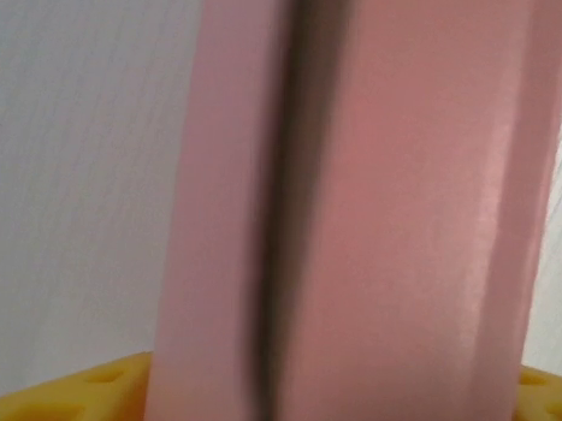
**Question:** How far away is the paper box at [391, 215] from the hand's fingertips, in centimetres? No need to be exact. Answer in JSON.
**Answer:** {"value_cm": 4}

